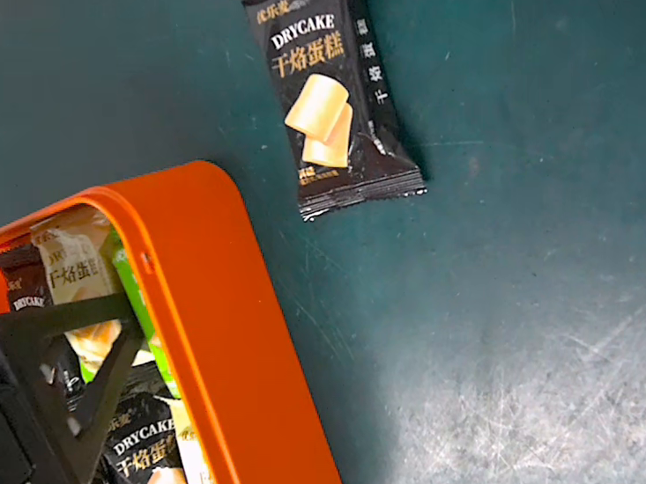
Operator: I'd like the distance from the camera to the point at 130,127.
Robot: Depth: 28.7 centimetres.
Operator: Depth of the point at 623,3 from the viewer?
Robot: Roughly 16.6 centimetres.
Operator: Could you tell me how far apart the loose black packet seen at 332,67 and the point at 623,69 really are?
Robot: They're about 9.4 centimetres apart.
Operator: How much more distant from the viewpoint is the point at 150,406 than the point at 487,3?
Robot: Estimated 10.2 centimetres.
Operator: Who's farther from the camera here, the point at 623,69 or the loose black packet seen at 332,67?
Robot: The loose black packet seen at 332,67 sits farther back.
Operator: What distance is the point at 389,161 from the camera at?
Robot: Roughly 20.8 centimetres from the viewpoint.
Operator: Distance of the point at 413,17 from the lens?
Robot: 20.1 centimetres from the camera.
